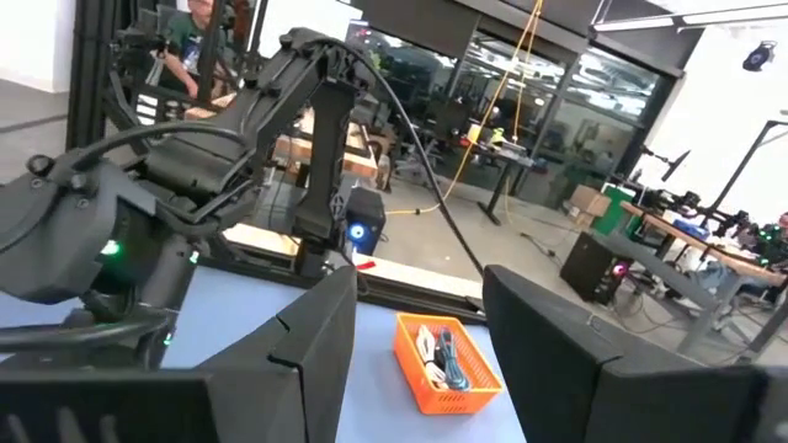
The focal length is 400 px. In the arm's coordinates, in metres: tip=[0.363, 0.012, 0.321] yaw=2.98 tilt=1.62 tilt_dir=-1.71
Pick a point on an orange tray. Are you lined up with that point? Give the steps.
Orange tray: pixel (438, 400)
Where the gripper would land, going straight down: below the picture
Error right in the picture ≈ 0.147 m
Error up in the picture ≈ 0.305 m
Picture right, in the arm's axes = (cos(yaw), sin(yaw)) = (cos(2.98), sin(2.98)) = (-0.987, 0.161)
Picture up, in the arm's axes = (-sin(yaw), cos(yaw)) = (-0.161, -0.987)
Move = error right × picture right + error up × picture up = 0.147 × (-0.987, 0.161) + 0.305 × (-0.161, -0.987) = (-0.194, -0.277) m
Target = tip + move = (0.363, 0.012) + (-0.194, -0.277) = (0.169, -0.265) m
Length of the move = √((-0.194)² + (-0.277)²) = 0.338 m
Lined up (within 0.02 m)? 0.338 ≥ 0.02, so no
